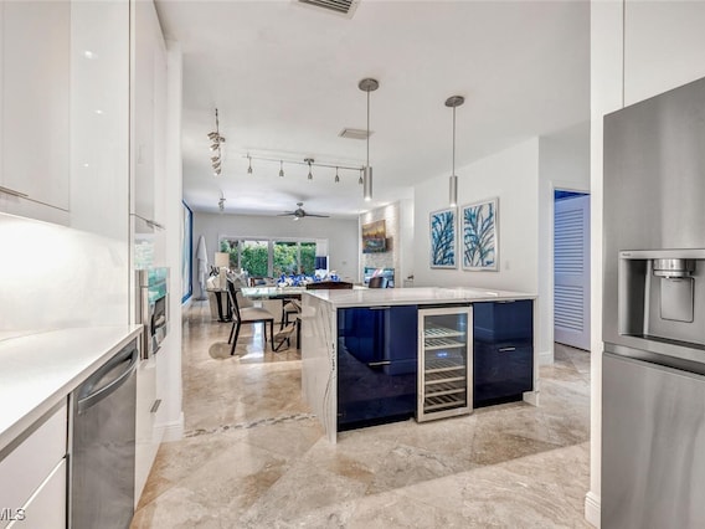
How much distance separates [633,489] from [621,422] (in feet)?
0.68

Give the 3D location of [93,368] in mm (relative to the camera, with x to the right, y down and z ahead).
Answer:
(-776, 310, 962)

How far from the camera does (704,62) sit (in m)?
1.16

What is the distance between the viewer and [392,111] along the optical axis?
307 cm

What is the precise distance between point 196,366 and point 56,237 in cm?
252

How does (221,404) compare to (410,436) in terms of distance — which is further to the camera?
(221,404)

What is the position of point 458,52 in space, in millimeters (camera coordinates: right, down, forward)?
(692, -1391, 2233)

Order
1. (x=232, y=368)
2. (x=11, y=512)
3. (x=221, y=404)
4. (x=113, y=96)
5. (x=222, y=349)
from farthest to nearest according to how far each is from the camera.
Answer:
(x=222, y=349), (x=232, y=368), (x=221, y=404), (x=113, y=96), (x=11, y=512)

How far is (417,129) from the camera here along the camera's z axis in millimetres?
3526

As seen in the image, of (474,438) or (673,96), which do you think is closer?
(673,96)

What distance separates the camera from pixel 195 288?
370 inches

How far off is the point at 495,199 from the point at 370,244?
15.4ft

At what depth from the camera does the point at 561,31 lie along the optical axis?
2077 millimetres

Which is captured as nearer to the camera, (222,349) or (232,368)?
(232,368)

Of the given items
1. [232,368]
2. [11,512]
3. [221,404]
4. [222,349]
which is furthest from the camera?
[222,349]

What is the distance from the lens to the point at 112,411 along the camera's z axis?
1092mm

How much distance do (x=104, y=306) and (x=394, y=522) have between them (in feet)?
5.26

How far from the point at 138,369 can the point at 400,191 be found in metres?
5.78

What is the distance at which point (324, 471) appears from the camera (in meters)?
1.85

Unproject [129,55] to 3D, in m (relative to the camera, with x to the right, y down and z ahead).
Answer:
(-0.96, -0.90, 1.39)

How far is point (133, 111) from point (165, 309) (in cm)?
107

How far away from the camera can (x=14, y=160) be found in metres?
0.94

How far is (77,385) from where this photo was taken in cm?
88
